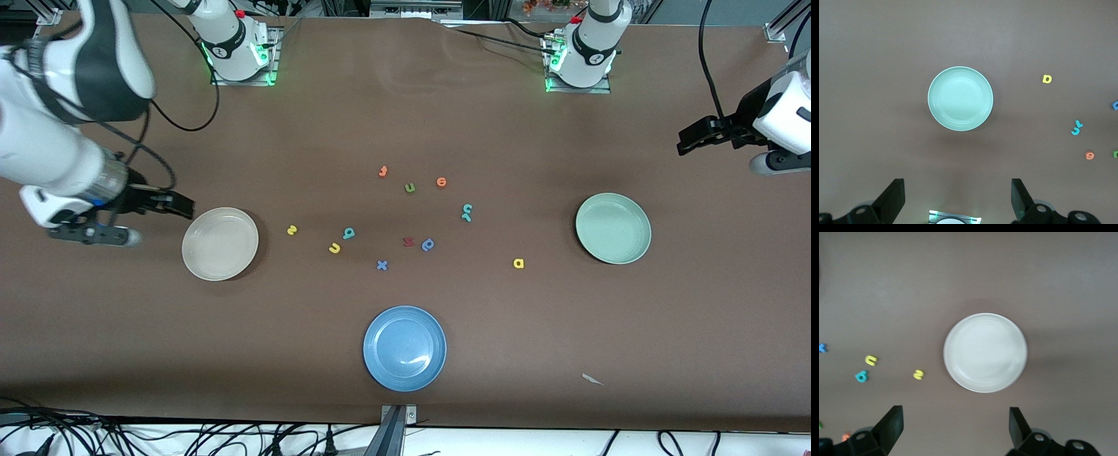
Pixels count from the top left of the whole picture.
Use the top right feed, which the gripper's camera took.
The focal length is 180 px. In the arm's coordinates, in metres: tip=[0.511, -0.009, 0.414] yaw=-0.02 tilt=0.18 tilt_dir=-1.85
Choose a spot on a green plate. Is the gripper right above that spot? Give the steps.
Green plate: pixel (960, 98)
Where the gripper would land: (972, 99)
Error right in the picture ≈ -0.038 m
Error up in the picture ≈ 0.003 m
Picture right, in the arm's axes = (cos(yaw), sin(yaw)) = (cos(-0.02), sin(-0.02)) = (1.000, -0.020)
Picture up, in the arm's axes = (-sin(yaw), cos(yaw)) = (0.020, 1.000)
Move = error right × picture right + error up × picture up = -0.038 × (1.000, -0.020) + 0.003 × (0.020, 1.000) = (-0.038, 0.004) m
Target = tip + move = (0.511, -0.009) + (-0.038, 0.004) = (0.473, -0.005) m
Distance to move = √((-0.038)² + 0.004²) = 0.038 m
Lined up (within 0.02 m)? 0.038 ≥ 0.02, so no
